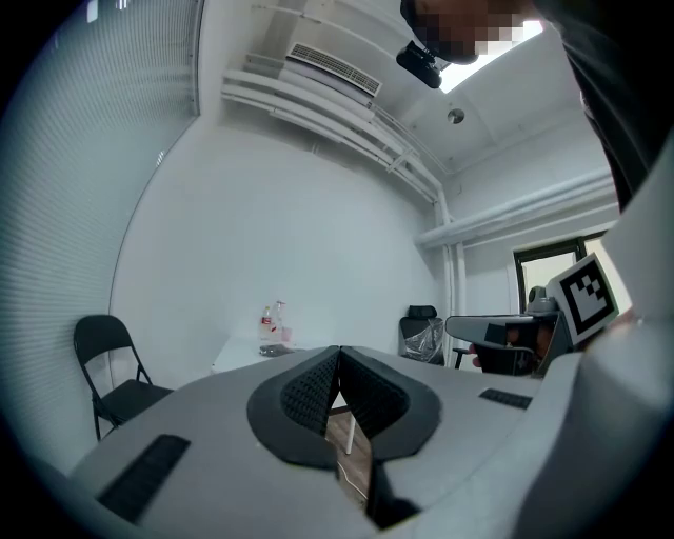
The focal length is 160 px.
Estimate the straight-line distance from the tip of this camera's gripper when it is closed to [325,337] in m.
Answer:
1.315

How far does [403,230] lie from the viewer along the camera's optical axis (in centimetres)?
212.7

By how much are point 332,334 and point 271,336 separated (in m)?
0.526

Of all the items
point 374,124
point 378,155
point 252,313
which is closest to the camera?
point 252,313

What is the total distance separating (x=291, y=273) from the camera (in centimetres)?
126.0

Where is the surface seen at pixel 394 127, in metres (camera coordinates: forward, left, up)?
(1.598, -0.735, 1.843)

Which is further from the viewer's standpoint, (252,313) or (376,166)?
(376,166)

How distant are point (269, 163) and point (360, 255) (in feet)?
4.322

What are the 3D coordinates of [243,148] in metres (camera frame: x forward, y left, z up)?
(1.211, 0.929, 1.190)

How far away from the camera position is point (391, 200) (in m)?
2.120

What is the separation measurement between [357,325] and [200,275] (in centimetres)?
138.6

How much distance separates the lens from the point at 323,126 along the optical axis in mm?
1372

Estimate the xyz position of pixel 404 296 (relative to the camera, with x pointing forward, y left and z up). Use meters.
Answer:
(1.888, -0.839, -0.342)

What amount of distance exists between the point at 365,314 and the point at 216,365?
1.314m

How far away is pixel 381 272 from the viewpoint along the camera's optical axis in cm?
175.8

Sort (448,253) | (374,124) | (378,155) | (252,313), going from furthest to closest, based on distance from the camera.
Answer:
(448,253) > (378,155) > (374,124) > (252,313)

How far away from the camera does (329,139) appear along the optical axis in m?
1.773

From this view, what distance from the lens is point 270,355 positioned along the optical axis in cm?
74.3

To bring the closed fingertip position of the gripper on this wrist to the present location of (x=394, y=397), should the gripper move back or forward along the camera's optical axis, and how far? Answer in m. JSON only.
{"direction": "back", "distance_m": 0.051}

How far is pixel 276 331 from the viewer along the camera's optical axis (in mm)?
1047

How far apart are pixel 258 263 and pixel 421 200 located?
286.4cm

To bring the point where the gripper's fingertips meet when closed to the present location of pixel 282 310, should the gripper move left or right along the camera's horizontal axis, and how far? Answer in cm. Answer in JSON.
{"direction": "left", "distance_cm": 43.5}

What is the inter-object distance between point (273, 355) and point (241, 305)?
495 mm

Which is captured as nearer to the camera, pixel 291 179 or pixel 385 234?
pixel 291 179

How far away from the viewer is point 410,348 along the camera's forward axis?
5.032ft

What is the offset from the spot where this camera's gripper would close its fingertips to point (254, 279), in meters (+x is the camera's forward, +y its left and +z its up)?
(1.002, 0.635, -0.025)
